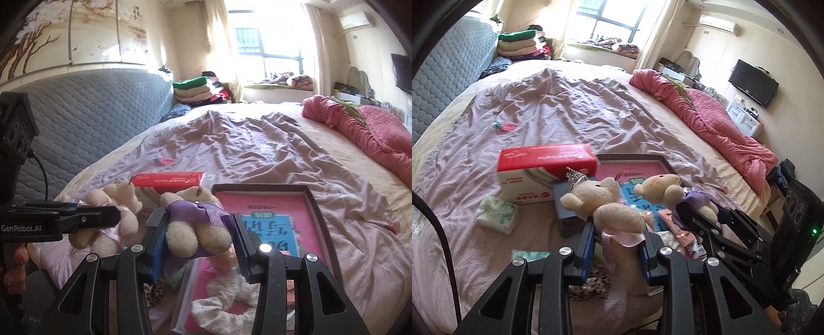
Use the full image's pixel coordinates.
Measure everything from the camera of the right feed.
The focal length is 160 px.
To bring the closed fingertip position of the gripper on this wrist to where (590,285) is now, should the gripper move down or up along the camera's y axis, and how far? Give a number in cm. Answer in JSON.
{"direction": "down", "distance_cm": 10.5}

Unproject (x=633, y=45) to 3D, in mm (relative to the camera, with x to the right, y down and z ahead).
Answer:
(319, -2565, 2177)

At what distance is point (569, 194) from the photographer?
0.376 ft

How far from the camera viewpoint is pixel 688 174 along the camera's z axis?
0.453 meters

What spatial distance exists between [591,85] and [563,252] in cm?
87.5

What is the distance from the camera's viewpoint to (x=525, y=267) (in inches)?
2.41

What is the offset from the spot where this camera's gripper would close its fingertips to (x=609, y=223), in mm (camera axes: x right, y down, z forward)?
(-4, -8, -34)

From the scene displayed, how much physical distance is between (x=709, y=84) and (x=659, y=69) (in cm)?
107.9

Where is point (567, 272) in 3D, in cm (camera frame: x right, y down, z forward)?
(-2.4, 4.5, 6.5)

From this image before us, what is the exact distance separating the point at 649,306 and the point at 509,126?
1.872 ft

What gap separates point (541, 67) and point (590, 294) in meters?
1.394

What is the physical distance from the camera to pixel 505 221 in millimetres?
197

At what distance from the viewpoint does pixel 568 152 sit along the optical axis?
269 mm

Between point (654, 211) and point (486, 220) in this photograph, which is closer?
point (486, 220)

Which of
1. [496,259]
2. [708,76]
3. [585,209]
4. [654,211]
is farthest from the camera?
[708,76]

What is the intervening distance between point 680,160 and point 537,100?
1.903 feet

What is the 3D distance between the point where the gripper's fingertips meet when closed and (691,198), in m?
0.077

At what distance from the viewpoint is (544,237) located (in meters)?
0.230

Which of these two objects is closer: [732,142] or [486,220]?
[486,220]

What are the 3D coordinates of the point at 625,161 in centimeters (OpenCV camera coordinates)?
(2.2, -4.7, 40.2)

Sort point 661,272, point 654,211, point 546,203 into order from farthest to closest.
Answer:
point 654,211
point 546,203
point 661,272

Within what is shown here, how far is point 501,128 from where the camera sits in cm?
36.0

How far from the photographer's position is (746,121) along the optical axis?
4.712 ft

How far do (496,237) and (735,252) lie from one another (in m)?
0.319

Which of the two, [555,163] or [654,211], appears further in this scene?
[654,211]

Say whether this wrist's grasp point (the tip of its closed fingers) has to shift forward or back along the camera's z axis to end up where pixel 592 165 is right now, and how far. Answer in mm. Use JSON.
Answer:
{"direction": "forward", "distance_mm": 140}

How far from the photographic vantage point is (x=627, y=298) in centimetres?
19.9
